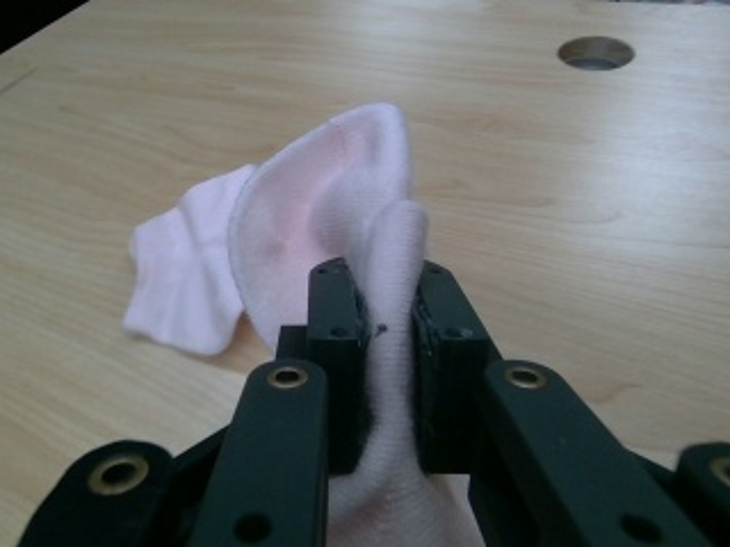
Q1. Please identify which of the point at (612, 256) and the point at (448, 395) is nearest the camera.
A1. the point at (448, 395)

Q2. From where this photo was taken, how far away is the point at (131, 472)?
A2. 57mm

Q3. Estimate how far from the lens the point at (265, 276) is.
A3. 131mm

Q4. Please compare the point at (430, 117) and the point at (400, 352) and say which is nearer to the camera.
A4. the point at (400, 352)

